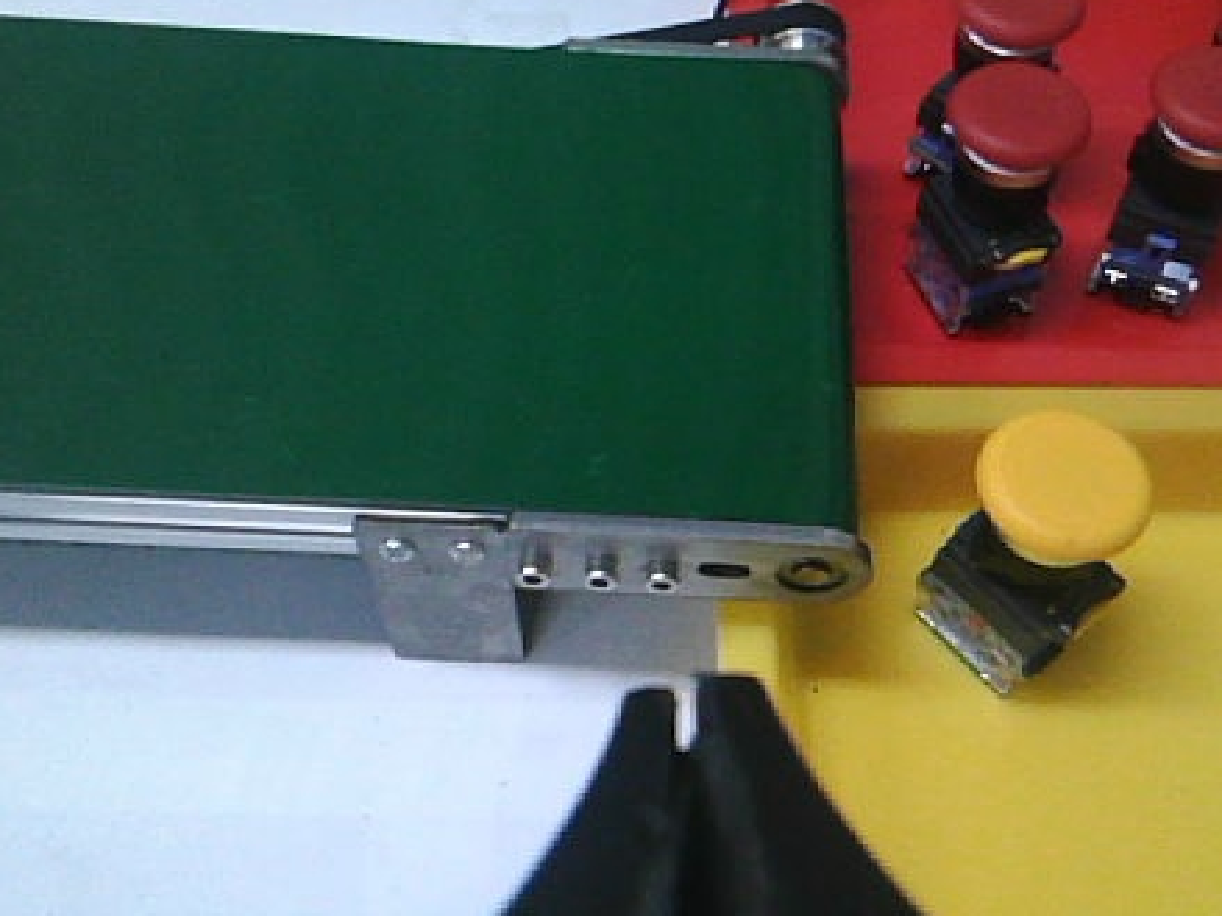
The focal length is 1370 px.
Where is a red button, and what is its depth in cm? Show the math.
Location: (1020, 1)
Opposite edges: (956, 1), (1084, 1)
Span in pixels = 1084 - 956 = 128 px
Actual span ≈ 3.6 cm
Depth = focal length · actual span / span in pixels = 1370 · 3.6 / 128 = 38.5 cm
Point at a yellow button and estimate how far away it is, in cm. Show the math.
Location: (1064, 488)
Opposite edges: (978, 488), (1151, 488)
Span in pixels = 1151 - 978 = 173 px
Actual span ≈ 3.7 cm
Depth = focal length · actual span / span in pixels = 1370 · 3.7 / 173 = 29.3 cm
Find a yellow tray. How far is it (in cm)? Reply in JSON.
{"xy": [1109, 831], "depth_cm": 33.0}
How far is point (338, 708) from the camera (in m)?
0.346
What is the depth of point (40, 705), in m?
0.343
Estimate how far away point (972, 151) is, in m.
0.362
